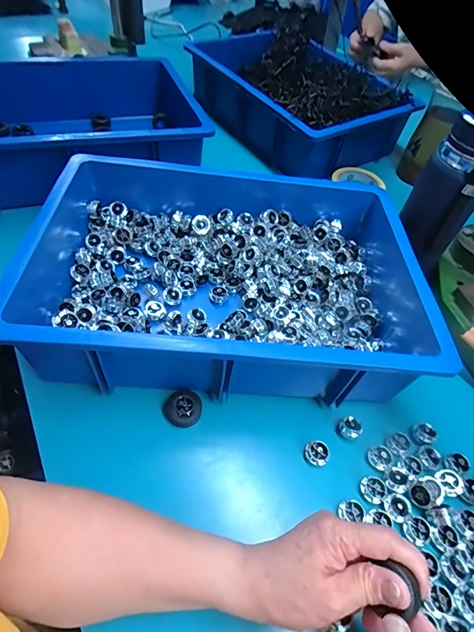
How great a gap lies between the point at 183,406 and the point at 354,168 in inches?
25.63

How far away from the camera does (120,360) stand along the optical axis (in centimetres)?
35.6

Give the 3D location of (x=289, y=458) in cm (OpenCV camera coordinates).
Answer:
(5.6, 15.0, 39.0)

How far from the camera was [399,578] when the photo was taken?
0.802 feet

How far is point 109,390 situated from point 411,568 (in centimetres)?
31.9

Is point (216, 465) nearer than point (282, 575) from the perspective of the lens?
No

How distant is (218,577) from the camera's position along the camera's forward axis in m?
0.261

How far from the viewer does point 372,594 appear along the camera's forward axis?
24.8 cm

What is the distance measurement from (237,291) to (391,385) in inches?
9.02

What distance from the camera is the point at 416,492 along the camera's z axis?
36.6 centimetres

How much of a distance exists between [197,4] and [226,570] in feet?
7.296

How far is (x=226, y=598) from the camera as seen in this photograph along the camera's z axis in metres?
0.255

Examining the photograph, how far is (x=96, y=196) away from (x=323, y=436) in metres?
0.472

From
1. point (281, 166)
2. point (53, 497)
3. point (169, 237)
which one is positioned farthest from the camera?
point (281, 166)

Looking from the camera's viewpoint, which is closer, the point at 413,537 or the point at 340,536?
the point at 340,536

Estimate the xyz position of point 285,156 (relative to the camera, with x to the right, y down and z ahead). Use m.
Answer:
(0.098, -0.319, 0.738)

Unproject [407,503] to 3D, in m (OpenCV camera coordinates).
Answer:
(0.167, 0.184, 0.362)

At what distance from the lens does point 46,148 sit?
1.940ft

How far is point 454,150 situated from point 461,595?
478 mm

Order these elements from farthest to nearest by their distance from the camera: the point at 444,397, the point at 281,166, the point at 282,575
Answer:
the point at 281,166 > the point at 444,397 > the point at 282,575

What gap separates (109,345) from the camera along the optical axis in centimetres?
32.7

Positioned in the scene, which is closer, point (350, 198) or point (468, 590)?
point (468, 590)

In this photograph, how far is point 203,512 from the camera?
352 millimetres
